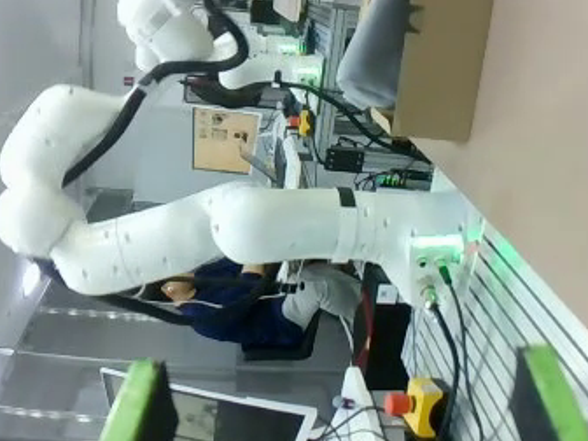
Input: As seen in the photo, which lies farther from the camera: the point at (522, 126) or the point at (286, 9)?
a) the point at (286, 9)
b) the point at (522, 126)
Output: a) the point at (286, 9)
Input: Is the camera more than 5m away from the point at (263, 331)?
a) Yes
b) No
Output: b) No
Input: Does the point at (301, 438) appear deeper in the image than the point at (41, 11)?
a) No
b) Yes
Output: a) No
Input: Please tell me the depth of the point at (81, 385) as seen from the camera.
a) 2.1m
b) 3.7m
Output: b) 3.7m
